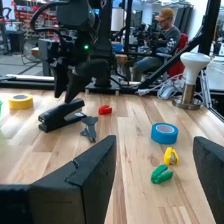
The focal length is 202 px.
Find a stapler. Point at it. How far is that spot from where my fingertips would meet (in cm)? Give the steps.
Where the fingertips would meet: pixel (156, 149), depth ≈ 11.0 cm
Stapler: pixel (61, 115), depth ≈ 47.1 cm
Ahead = object depth - fingertip depth = 47.1 - 11.0 = 36.1 cm
Right of the fingertips ≈ -18.8 cm
Down from the fingertips ≈ -1.7 cm
Straight-line distance = √(ahead² + right² + down²) = √(36.1² + (-18.8)² + (-1.7)²) = 40.7 cm
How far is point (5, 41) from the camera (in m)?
3.831
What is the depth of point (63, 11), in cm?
36.3
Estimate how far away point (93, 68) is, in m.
0.411
